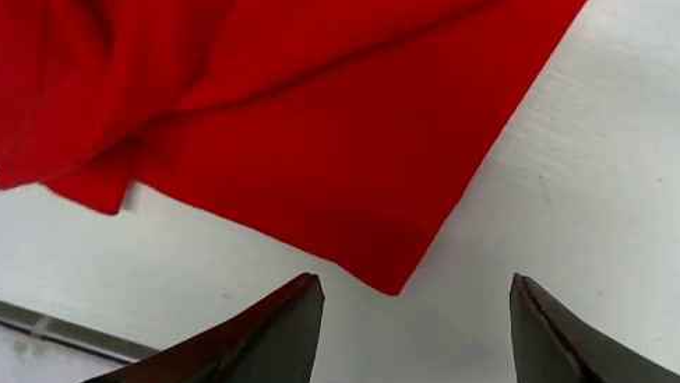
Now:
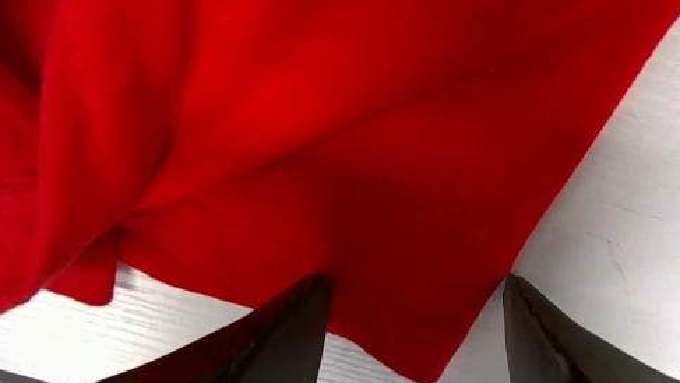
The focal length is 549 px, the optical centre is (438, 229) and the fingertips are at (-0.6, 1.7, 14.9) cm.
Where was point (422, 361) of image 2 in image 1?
[387, 273]
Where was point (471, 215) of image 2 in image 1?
[436, 146]
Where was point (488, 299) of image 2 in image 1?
[444, 223]
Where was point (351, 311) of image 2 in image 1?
[327, 230]
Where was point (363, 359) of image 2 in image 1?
[331, 275]
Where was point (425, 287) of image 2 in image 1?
[395, 207]
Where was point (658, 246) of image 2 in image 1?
[579, 182]
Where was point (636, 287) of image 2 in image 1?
[562, 218]
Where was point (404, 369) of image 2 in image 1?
[371, 280]
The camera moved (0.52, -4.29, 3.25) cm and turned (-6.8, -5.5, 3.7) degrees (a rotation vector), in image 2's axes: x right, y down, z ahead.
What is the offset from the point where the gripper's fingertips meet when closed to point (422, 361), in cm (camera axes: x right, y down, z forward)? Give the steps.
Same point in image 1: (387, 273)
Lens distortion: small
Without the rotation = (387, 273) rotated by (6.8, 5.5, -3.7) degrees = (441, 209)
Shift in y = 209 - 361 = -152 px
Pixels from centre = 209 - 229 = -20 px
Depth = (focal length * move down - pixels from centre * move ahead) / shift = (549 * (-4.29) - (-20) * 3.25) / (-152) = (-2355.21 - (-65)) / (-152) = -2290.21 / (-152) = 15.1 cm
Right of the camera = (x - centre x) * depth / focal length = (422 - 438) * 15.1 / 549 = -0.4 cm
Down from the camera = (y - centre y) * depth / focal length = (361 - 229) * 15.1 / 549 = 3.6 cm
Offset = (right, down, depth) - fingertips = (-0.4, 3.6, 15.1) - (-0.6, 1.7, 14.9) = (0.2, 1.9, 0.2) cm
Between the fingers? maybe
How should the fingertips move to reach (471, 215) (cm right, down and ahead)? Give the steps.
Same point in image 1: (436, 146)
Lens distortion: small
Without the rotation = (436, 146) rotated by (6.8, 5.5, -3.7) degrees = (482, 76)
Shift in y = 76 - 215 = -139 px
Pixels from centre = 76 - 229 = -153 px
Depth = (focal length * move down - pixels from centre * move ahead) / shift = (549 * (-4.29) - (-153) * 3.25) / (-139) = (-2355.21 - (-497.25)) / (-139) = -1857.96 / (-139) = 13.4 cm
Right of the camera = (x - centre x) * depth / focal length = (471 - 438) * 13.4 / 549 = 0.8 cm
Down from the camera = (y - centre y) * depth / focal length = (215 - 229) * 13.4 / 549 = -0.3 cm
Offset = (right, down, depth) - fingertips = (0.8, -0.3, 13.4) - (-0.6, 1.7, 14.9) = (1.4, -2.0, -1.5) cm
Between the fingers? no
